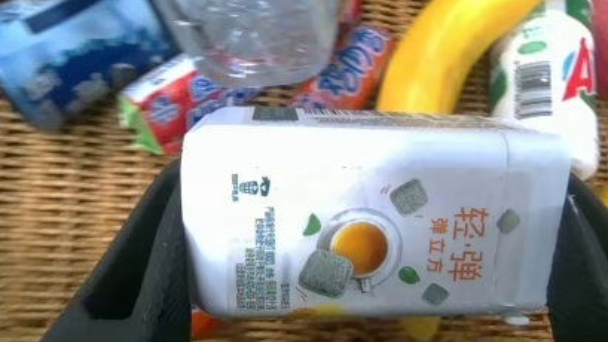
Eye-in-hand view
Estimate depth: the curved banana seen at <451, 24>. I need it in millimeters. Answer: 222 mm
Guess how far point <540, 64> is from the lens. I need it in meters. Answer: 0.226 m
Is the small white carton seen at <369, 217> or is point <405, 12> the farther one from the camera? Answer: point <405, 12>
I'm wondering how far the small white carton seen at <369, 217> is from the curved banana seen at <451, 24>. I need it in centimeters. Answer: 16.0 cm
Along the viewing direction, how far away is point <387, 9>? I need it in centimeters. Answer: 27.2 cm
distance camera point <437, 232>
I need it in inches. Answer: 3.7 in
